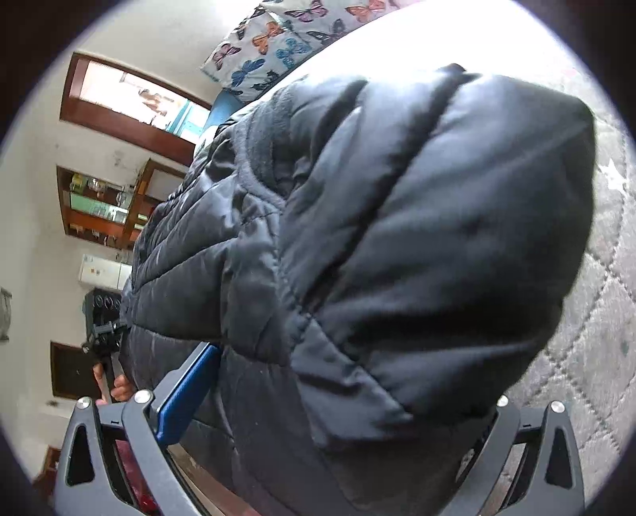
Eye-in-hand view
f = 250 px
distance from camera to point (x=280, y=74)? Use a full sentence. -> Point (x=280, y=74) is at a depth of 138.0 cm.
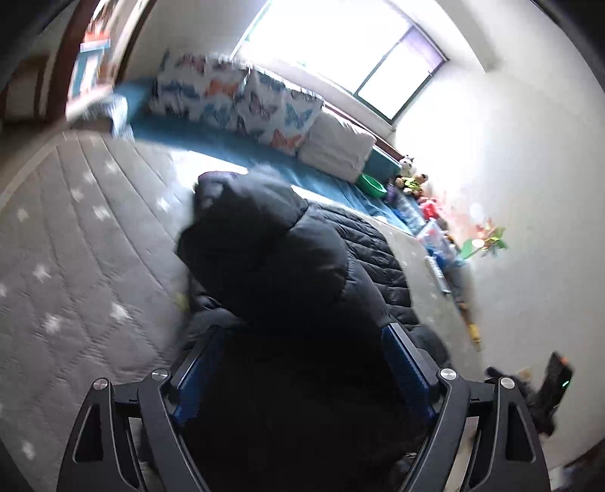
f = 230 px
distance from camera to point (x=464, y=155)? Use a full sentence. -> Point (x=464, y=155) is at a depth of 198.6 cm.
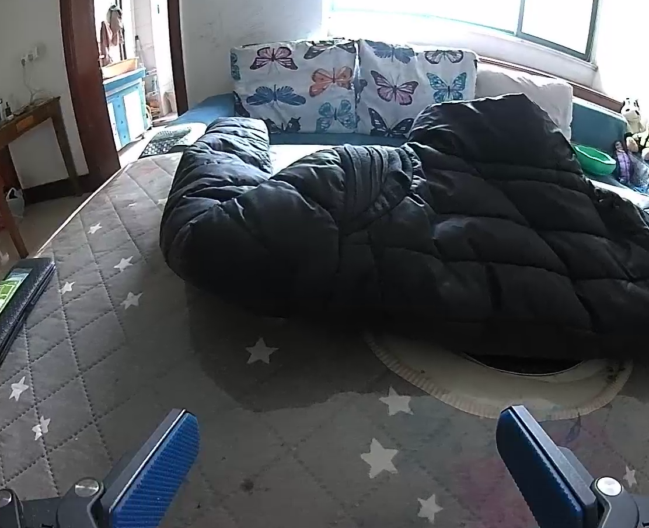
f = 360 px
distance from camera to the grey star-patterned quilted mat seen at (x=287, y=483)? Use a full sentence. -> The grey star-patterned quilted mat seen at (x=287, y=483) is at a depth of 20.5 cm.
